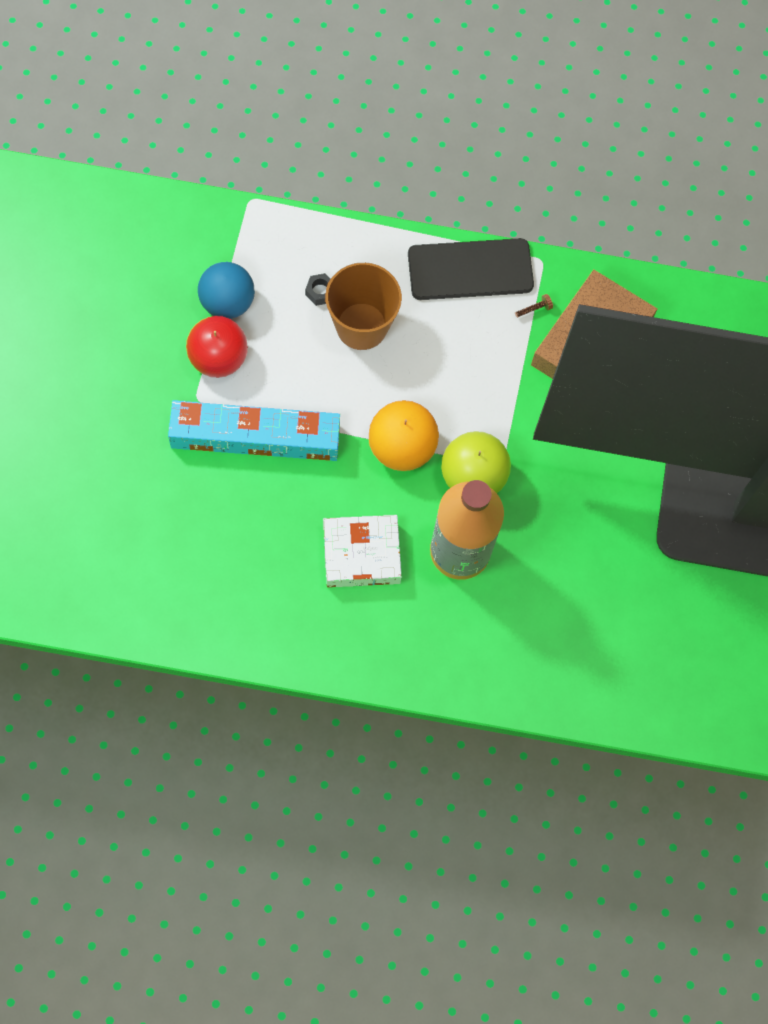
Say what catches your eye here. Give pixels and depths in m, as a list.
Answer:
- bolt [531,308]: 1.990 m
- ball [226,290]: 1.926 m

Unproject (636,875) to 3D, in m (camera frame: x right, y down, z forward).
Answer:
(0.382, 0.550, 2.540)

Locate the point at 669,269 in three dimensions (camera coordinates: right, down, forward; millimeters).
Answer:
(345, -293, 2027)

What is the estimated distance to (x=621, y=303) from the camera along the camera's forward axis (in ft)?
6.456

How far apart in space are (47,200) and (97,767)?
0.934 meters

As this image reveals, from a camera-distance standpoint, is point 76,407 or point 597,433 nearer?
point 597,433

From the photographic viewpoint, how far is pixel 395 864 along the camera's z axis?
2.531m

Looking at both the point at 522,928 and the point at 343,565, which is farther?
the point at 522,928

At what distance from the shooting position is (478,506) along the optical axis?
171.2 centimetres

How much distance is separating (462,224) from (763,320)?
3.122ft

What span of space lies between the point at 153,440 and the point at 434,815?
89.5cm

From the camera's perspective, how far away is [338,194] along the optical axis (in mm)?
2877

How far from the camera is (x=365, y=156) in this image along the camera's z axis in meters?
2.902

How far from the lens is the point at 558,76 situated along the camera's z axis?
9.731 feet

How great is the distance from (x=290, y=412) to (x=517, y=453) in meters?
0.268

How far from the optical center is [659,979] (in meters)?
2.494

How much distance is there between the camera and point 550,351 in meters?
1.945

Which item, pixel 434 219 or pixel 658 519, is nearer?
pixel 658 519
